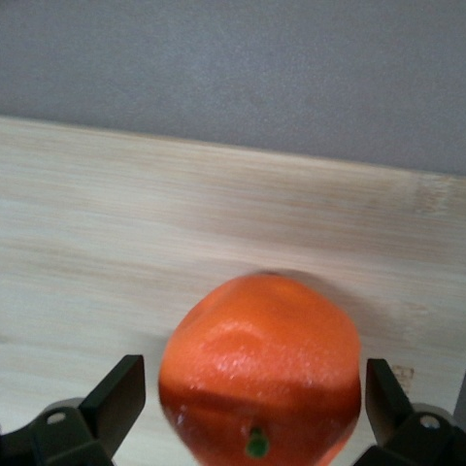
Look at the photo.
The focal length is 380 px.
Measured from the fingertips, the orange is 5 cm away.
